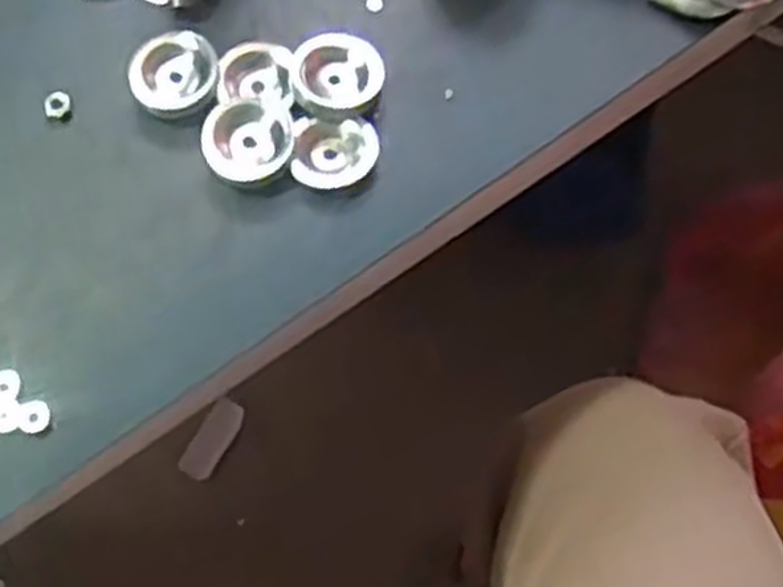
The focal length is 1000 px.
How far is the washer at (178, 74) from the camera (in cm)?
39.2
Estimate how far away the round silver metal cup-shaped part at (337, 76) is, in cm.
38.9
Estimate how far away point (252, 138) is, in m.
0.376
